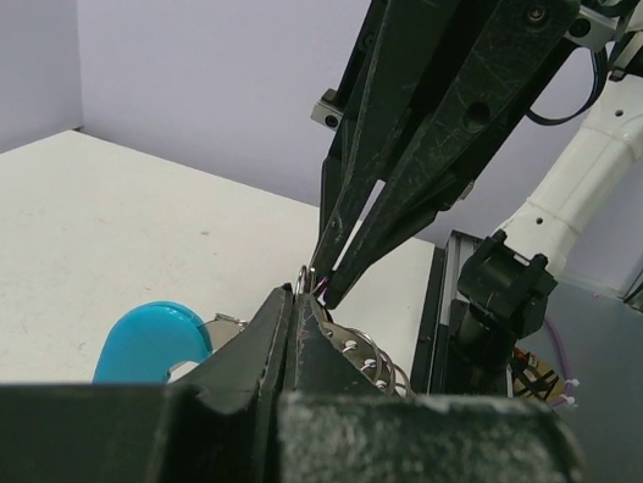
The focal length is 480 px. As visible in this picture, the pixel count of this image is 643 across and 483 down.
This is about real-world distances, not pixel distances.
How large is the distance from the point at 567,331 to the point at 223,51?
68.0cm

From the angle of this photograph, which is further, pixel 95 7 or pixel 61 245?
pixel 95 7

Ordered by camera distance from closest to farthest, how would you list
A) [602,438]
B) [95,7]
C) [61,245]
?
[602,438]
[61,245]
[95,7]

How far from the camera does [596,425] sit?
0.518 meters

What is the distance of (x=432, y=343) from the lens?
58.0 cm

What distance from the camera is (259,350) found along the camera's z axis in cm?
9.5

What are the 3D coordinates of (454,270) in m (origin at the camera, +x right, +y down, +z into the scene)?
(0.202, 0.044, 0.734)

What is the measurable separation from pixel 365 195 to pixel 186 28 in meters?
0.759

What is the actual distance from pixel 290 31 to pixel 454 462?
80.2 cm

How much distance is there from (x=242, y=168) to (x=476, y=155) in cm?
72.9

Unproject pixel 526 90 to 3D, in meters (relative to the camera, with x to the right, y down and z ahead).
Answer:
(0.074, -0.055, 0.175)

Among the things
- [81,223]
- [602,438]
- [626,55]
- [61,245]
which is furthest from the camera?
[81,223]

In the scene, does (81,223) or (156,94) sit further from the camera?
(156,94)

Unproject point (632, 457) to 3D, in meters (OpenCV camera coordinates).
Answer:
(0.316, 0.220, 0.487)

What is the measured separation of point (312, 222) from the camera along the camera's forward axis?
77.2 cm

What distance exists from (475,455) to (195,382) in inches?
2.22

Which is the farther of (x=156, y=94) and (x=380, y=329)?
(x=156, y=94)

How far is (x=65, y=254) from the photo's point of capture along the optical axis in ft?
1.879

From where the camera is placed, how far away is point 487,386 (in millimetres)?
514

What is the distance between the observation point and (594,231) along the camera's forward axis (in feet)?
2.461

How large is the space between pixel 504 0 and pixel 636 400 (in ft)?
1.920

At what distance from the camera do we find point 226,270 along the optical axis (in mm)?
614

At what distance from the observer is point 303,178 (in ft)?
2.833
